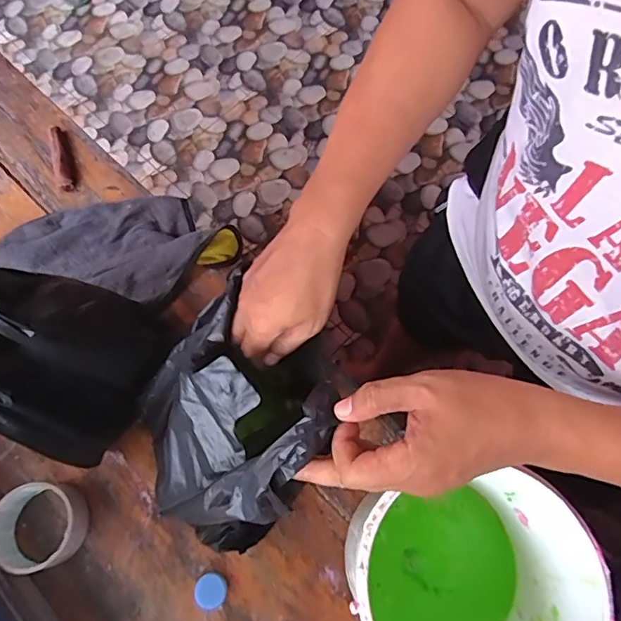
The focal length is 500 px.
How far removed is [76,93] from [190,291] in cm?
144.5

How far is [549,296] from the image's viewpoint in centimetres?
35.8

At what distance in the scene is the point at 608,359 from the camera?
0.341 meters

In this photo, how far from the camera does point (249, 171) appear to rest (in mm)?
1584

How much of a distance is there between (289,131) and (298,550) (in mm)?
1398

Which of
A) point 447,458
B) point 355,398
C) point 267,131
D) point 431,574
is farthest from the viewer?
point 267,131

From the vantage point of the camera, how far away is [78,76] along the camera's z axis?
1736 mm

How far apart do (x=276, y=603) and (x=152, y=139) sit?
1491 millimetres

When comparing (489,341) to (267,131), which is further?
(267,131)

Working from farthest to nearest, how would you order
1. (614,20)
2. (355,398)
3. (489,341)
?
(489,341) → (355,398) → (614,20)

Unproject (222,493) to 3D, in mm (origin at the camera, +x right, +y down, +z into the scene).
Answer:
(-65, 134, 376)

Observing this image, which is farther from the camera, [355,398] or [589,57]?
[355,398]

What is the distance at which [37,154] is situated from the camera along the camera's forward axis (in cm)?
71.9

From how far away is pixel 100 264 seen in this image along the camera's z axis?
0.653 m

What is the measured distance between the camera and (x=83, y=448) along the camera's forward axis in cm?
51.4

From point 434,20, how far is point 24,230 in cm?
56.4

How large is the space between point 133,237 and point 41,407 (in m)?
0.284

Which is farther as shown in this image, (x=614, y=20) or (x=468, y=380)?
(x=468, y=380)

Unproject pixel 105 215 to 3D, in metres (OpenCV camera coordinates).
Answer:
(-0.275, -0.129, 0.669)

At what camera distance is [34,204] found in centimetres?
69.0

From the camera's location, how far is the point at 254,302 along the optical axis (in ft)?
1.362

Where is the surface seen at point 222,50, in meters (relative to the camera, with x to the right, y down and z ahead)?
(-0.319, -0.938, 1.782)

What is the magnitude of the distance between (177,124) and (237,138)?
0.703ft
